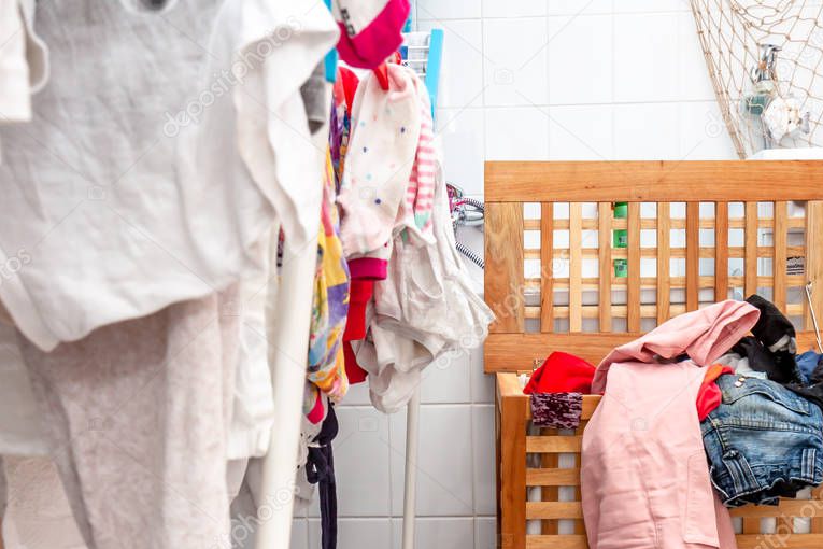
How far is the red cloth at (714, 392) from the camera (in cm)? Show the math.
Edges: (723, 364), (700, 421)
True span ≈ 10.8 cm
Span in pixels = √((723 − 700)² + (421 − 364)²) = 61 px
Focal length ≈ 880 px
Distance = focal length × true span ÷ span in pixels = 880 × 10.8 ÷ 61 = 155.8 cm
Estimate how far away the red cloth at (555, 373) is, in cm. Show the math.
Edges: (530, 374), (595, 373)
True span ≈ 12.9 cm
Span in pixels = √((595 − 530)² + (374 − 373)²) = 65 px
Distance = focal length × true span ÷ span in pixels = 880 × 12.9 ÷ 65 = 174.6 cm
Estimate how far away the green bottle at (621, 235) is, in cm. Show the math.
Edges: (620, 202), (620, 278)
True span ≈ 18.4 cm
Span in pixels = 278 − 202 = 76 px
Distance = focal length × true span ÷ span in pixels = 880 × 18.4 ÷ 76 = 213.1 cm
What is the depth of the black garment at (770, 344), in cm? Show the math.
Edges: (766, 299), (766, 377)
True span ≈ 14.8 cm
Span in pixels = 377 − 299 = 78 px
Distance = focal length × true span ÷ span in pixels = 880 × 14.8 ÷ 78 = 167.0 cm
